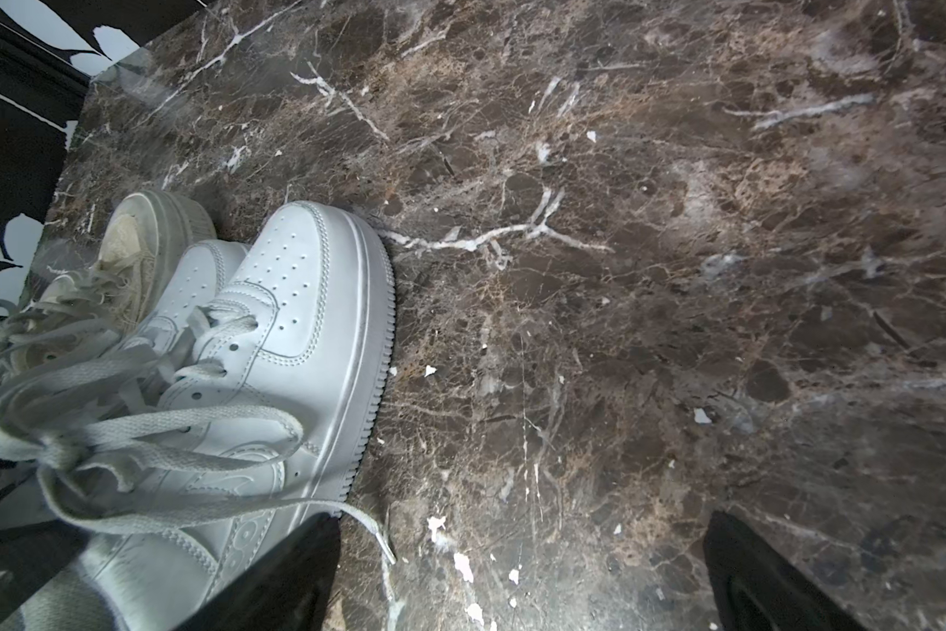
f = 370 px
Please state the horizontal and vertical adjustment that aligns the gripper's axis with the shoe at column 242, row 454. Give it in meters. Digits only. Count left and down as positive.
(+0.139, +0.051)

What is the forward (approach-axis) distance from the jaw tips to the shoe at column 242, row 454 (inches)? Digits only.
2.8

